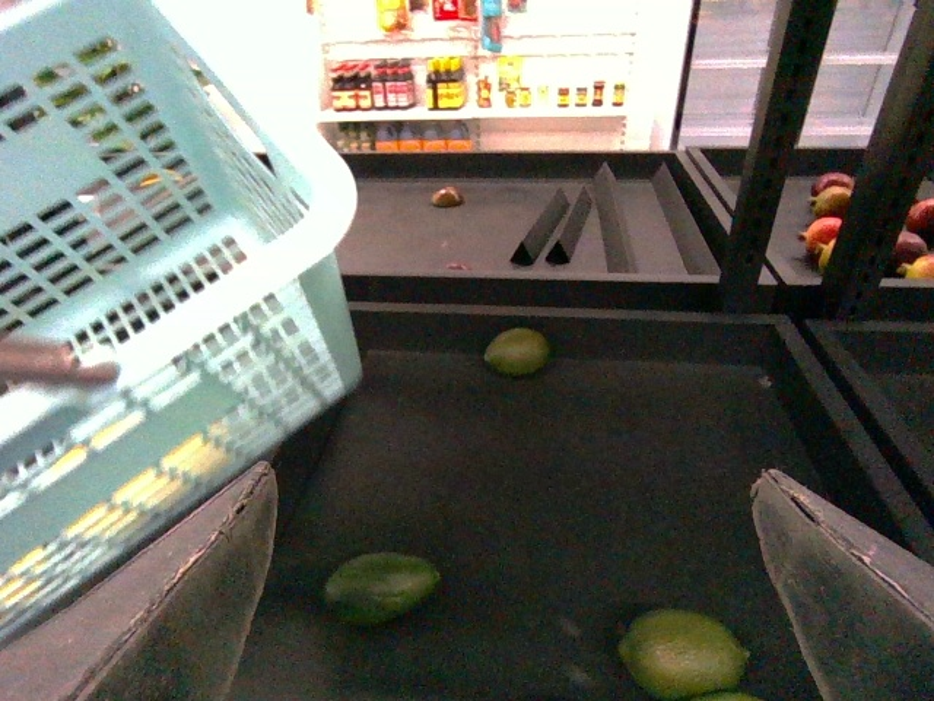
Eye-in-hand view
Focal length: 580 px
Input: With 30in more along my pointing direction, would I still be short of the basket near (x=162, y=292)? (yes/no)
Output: No.
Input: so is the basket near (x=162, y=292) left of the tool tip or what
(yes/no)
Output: Yes.
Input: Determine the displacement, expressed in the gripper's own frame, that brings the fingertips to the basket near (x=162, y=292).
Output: Left by 9.8in; down by 4.5in; forward by 13.5in.
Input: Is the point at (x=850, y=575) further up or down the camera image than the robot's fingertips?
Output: Down.
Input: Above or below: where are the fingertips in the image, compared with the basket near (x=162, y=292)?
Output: Below.
